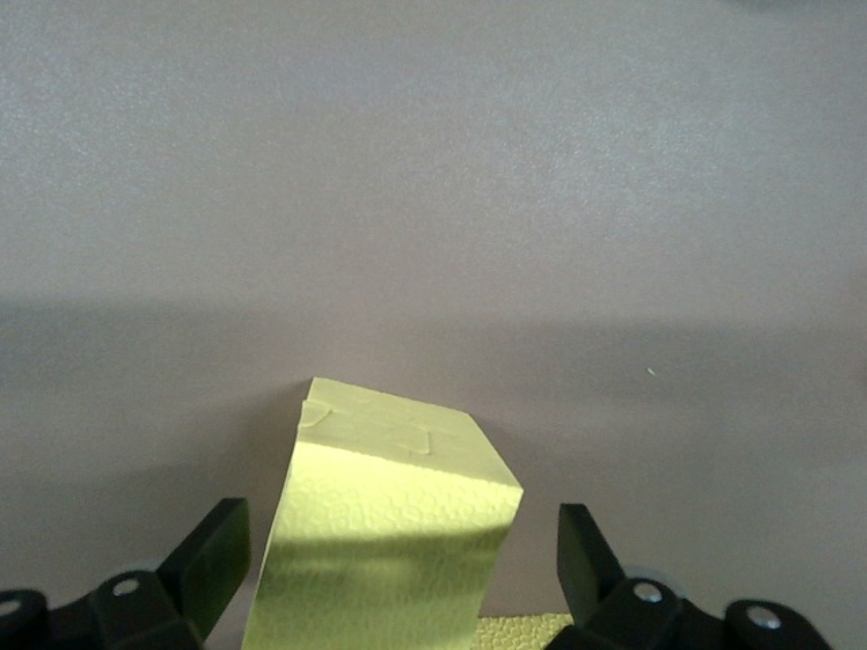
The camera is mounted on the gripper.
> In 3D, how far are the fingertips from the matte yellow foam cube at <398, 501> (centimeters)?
3.9
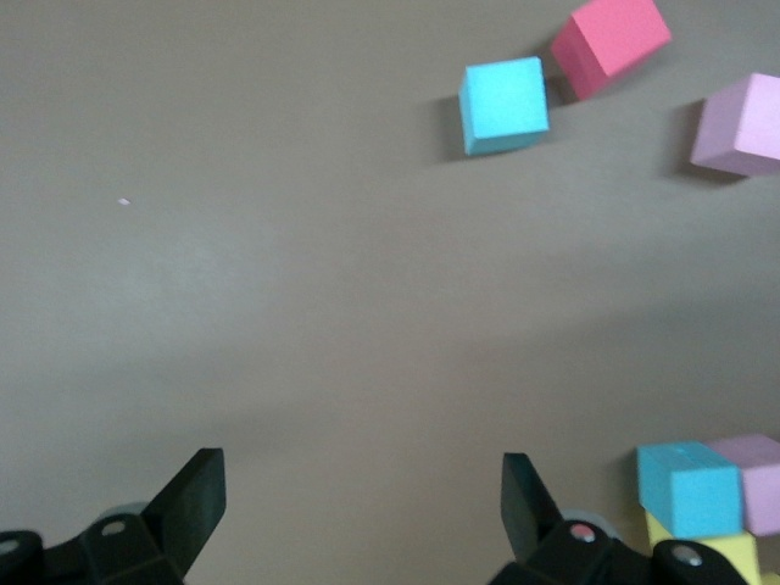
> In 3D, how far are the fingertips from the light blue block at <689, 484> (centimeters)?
37.5
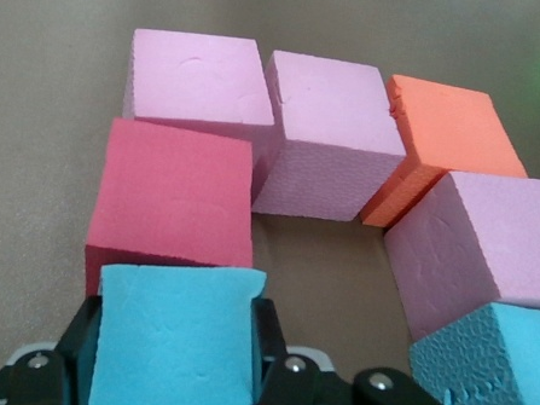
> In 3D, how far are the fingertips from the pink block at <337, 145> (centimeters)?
10.7
